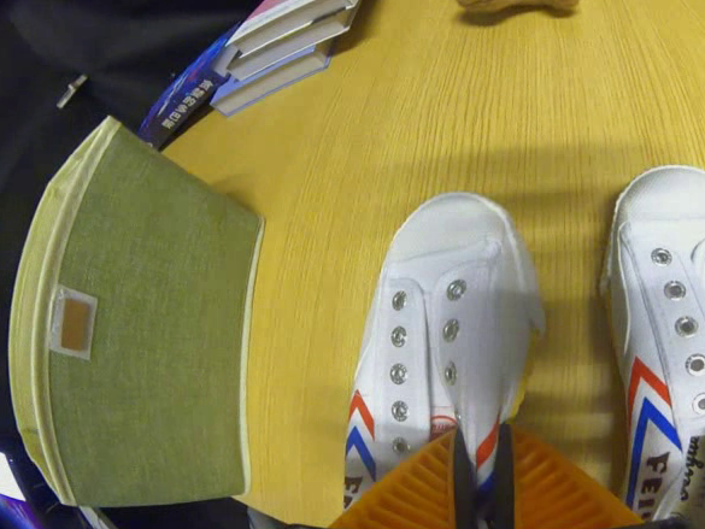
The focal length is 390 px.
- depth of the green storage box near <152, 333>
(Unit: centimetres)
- 24 cm
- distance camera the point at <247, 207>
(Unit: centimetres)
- 37 cm
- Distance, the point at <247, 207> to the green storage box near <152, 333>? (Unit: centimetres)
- 18 cm
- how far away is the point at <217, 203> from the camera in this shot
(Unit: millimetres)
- 301 mm
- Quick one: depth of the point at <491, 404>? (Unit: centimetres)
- 13 cm
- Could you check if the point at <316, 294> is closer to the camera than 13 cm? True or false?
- false
